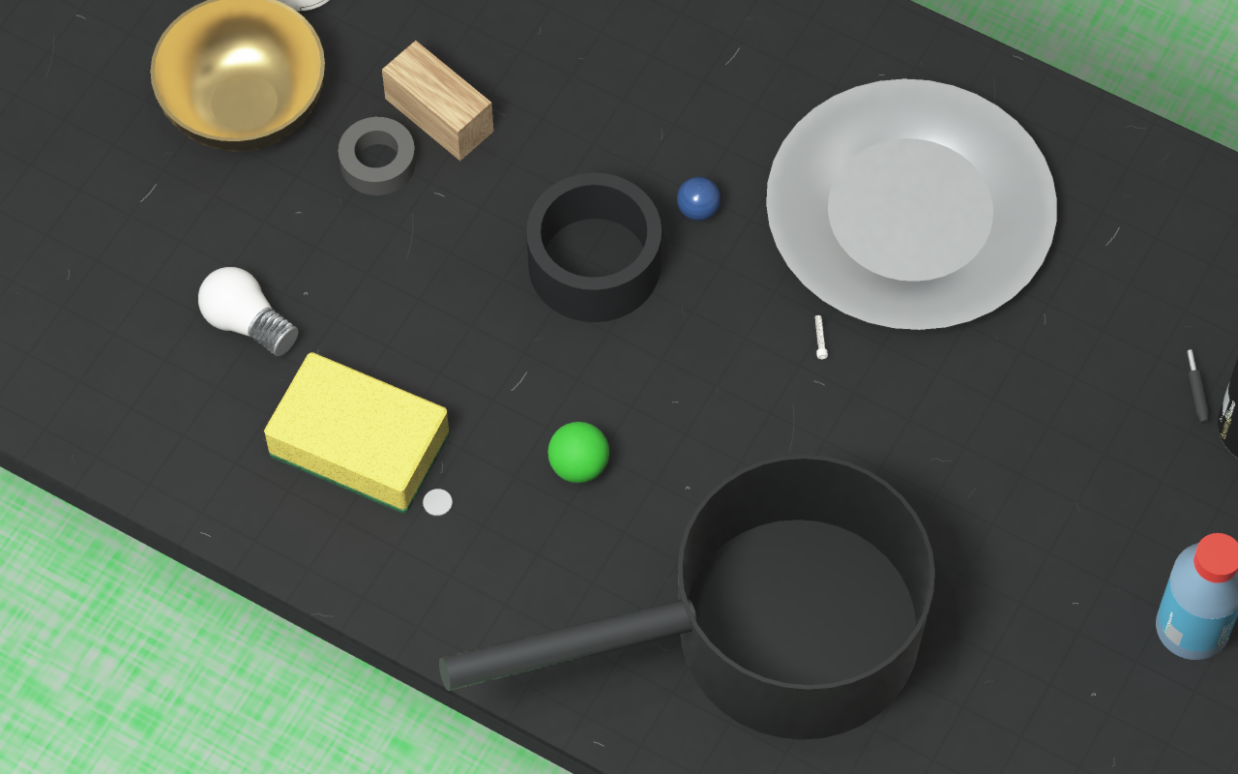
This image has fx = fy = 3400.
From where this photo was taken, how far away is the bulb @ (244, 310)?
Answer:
Around 2.40 m.
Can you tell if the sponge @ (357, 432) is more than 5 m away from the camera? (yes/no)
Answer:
No.
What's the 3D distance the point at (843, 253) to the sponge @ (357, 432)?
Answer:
Around 0.38 m.
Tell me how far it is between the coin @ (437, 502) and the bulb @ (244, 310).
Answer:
Around 0.20 m.
